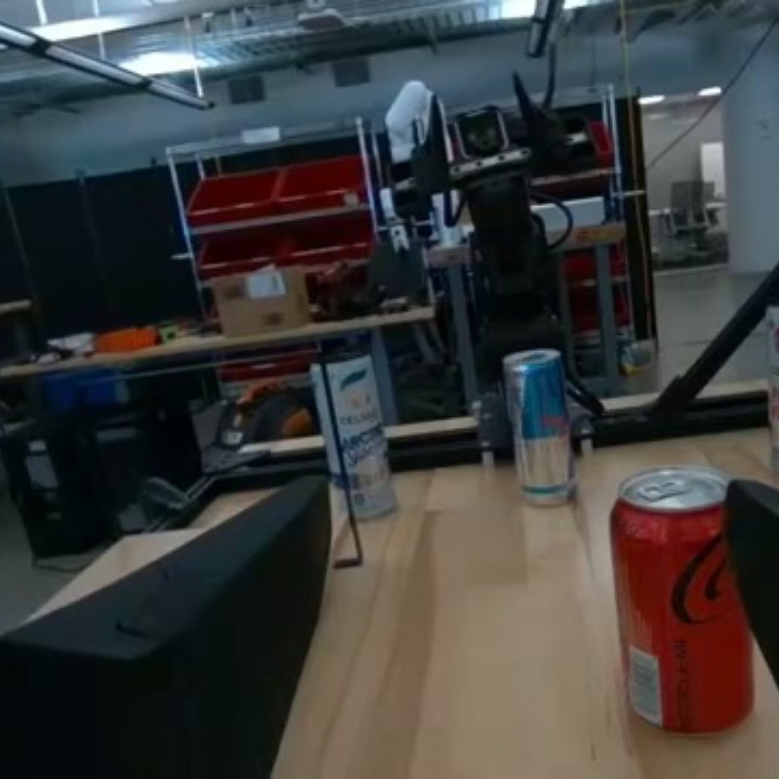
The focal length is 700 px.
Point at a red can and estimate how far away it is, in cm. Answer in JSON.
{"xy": [684, 600], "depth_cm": 31.4}
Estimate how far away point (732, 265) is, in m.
4.79
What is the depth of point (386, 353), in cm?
300.9
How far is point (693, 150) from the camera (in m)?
4.71
